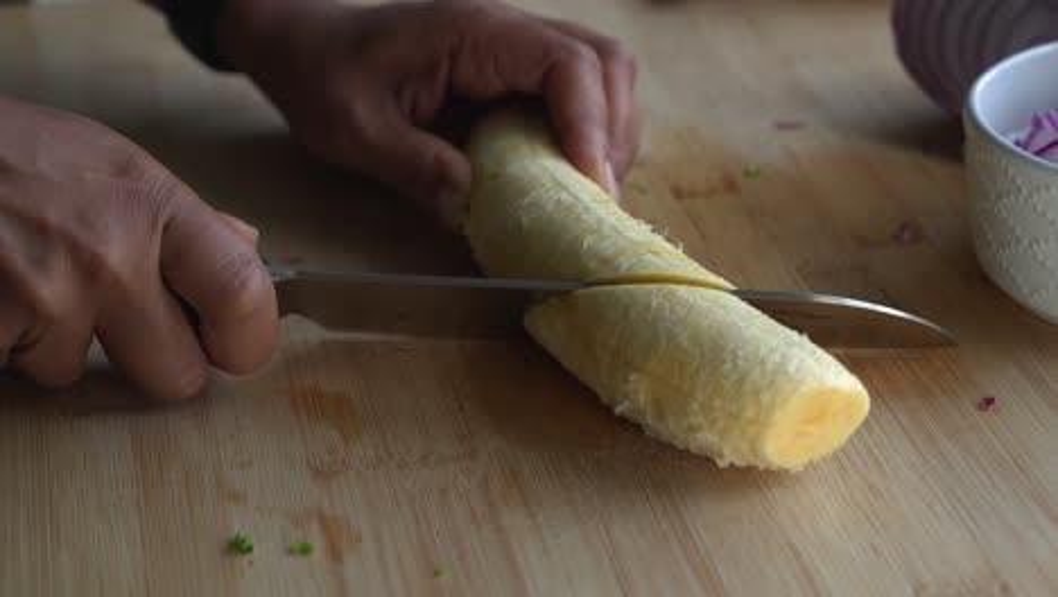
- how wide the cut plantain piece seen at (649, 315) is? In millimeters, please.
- 44 millimeters
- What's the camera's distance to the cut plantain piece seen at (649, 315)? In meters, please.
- 0.559 meters
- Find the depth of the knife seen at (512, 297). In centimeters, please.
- 58.8 centimeters
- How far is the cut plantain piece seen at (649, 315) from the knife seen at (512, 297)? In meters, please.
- 0.047 meters
